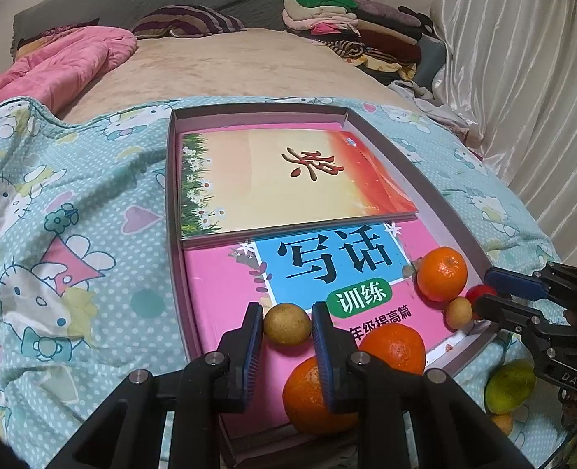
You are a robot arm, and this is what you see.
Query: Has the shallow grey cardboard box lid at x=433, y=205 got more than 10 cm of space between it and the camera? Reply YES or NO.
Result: YES
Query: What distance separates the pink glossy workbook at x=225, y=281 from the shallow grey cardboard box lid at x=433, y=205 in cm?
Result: 20 cm
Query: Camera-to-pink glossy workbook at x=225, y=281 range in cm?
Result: 15 cm
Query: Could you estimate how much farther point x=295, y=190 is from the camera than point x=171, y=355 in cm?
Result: 9 cm
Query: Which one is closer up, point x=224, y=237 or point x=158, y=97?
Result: point x=224, y=237
